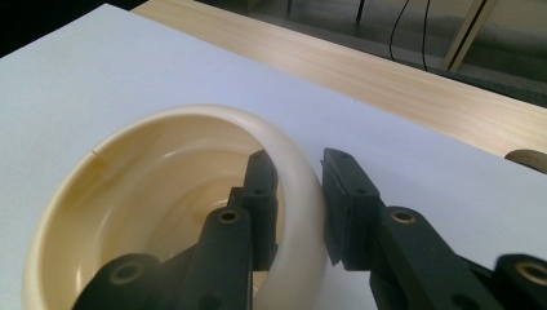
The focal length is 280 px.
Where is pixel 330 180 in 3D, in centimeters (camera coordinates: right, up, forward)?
(1.9, -0.8, 9.0)

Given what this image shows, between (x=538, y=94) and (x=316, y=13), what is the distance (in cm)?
116.1

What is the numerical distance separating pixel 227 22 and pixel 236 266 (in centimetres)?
40.1

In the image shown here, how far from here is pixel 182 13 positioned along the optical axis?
419mm

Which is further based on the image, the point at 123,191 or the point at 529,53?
the point at 529,53

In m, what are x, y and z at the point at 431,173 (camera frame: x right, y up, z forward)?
(0.116, -0.014, 0.204)

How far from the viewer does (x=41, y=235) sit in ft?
0.375

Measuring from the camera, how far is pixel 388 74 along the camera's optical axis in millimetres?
306

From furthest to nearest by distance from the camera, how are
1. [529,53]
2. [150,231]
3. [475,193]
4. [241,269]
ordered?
[529,53]
[475,193]
[150,231]
[241,269]

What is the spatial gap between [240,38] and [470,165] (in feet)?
0.972

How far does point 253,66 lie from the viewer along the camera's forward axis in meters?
0.293

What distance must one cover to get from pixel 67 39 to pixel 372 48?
139.3 centimetres

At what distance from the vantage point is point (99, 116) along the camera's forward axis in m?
0.264

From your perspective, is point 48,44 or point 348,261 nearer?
point 348,261

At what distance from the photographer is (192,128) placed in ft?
0.532

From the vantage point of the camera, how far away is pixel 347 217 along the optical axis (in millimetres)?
75

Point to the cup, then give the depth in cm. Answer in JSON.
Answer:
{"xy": [161, 207], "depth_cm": 17.5}

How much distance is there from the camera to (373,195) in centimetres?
7.4
